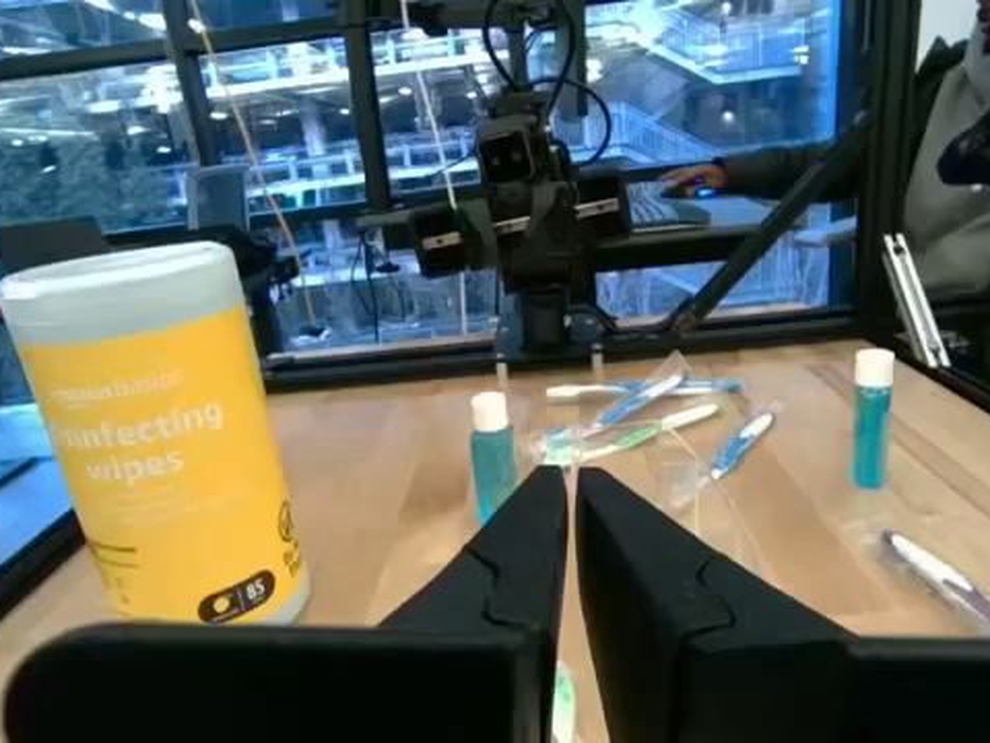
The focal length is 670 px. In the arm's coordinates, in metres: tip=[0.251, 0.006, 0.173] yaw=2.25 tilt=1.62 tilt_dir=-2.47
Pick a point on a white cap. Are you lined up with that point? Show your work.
White cap: at (875, 362)
Spot straight below the gripper: below the picture
Error right in the picture ~ 0.223 m
Error up in the picture ~ 0.320 m
Picture right, in the arm's axes = (cos(yaw), sin(yaw)) = (cos(2.25), sin(2.25)) = (-0.628, 0.778)
Picture up, in the arm's axes = (-sin(yaw), cos(yaw)) = (-0.778, -0.628)
Move = error right * picture right + error up * picture up = 0.223 * (-0.628, 0.778) + 0.320 * (-0.778, -0.628) = (-0.389, -0.027) m
Goal = tip + move = (0.251, 0.006) + (-0.389, -0.027) = (-0.138, -0.021) m
Distance to move = sqrt((-0.389)**2 + (-0.027)**2) = 0.390 m
Lined up (within 0.02 m)? 0.390 >= 0.02, so no
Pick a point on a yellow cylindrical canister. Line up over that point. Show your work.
Yellow cylindrical canister: at (128, 320)
Spot straight below the gripper: below the picture
Error right in the picture ~ -0.177 m
Error up in the picture ~ 0.189 m
Picture right, in the arm's axes = (cos(yaw), sin(yaw)) = (cos(2.25), sin(2.25)) = (-0.628, 0.778)
Picture up, in the arm's axes = (-sin(yaw), cos(yaw)) = (-0.778, -0.628)
Move = error right * picture right + error up * picture up = -0.177 * (-0.628, 0.778) + 0.189 * (-0.778, -0.628) = (-0.036, -0.256) m
Goal = tip + move = (0.251, 0.006) + (-0.036, -0.256) = (0.215, -0.250) m
Distance to move = sqrt((-0.036)**2 + (-0.256)**2) = 0.259 m
Lined up already (within 0.02 m)? 0.259 >= 0.02, so no
